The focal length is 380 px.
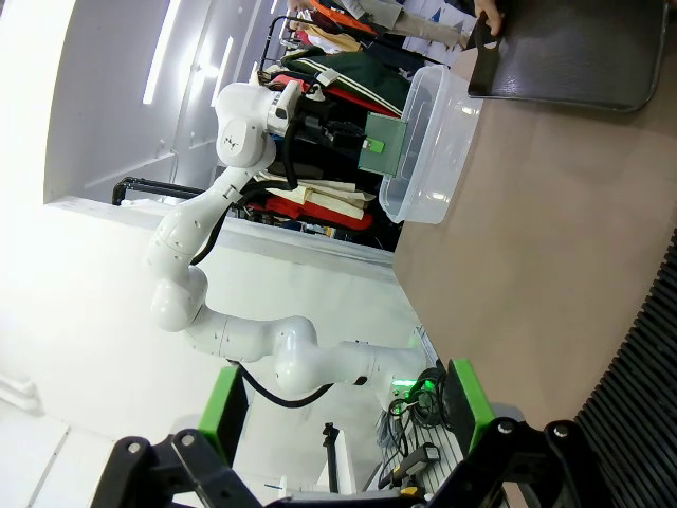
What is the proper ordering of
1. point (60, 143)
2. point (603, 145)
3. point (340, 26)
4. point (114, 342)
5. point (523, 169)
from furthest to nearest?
1. point (340, 26)
2. point (114, 342)
3. point (60, 143)
4. point (523, 169)
5. point (603, 145)

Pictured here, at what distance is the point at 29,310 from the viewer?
78.59 inches

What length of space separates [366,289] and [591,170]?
1.722 meters

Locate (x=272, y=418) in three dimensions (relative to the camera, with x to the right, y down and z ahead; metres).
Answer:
(-0.438, 1.020, 2.317)

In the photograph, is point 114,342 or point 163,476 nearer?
point 163,476

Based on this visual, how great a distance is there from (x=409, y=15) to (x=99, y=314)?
328.9 centimetres

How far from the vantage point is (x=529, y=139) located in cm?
50.6

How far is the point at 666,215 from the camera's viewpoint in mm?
254

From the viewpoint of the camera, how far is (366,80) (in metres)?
1.659

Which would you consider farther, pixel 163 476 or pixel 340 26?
pixel 340 26

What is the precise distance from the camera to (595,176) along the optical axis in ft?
1.185

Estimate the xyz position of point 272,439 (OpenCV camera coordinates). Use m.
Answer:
(-0.459, 1.215, 2.387)

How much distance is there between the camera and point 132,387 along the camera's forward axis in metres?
2.213

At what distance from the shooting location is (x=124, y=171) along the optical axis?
281.9cm

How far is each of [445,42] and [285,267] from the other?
2.469 m

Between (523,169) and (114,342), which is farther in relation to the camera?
(114,342)

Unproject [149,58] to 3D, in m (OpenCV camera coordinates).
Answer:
(-1.565, -1.671, 2.557)

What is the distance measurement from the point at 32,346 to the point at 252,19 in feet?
18.656

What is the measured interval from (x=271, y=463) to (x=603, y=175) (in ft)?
9.058

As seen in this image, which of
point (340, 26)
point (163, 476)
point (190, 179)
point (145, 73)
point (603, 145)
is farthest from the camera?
point (190, 179)

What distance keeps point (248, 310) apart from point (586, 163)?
1898 mm

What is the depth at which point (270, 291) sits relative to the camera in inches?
79.99

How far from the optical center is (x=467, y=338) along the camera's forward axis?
0.581 m
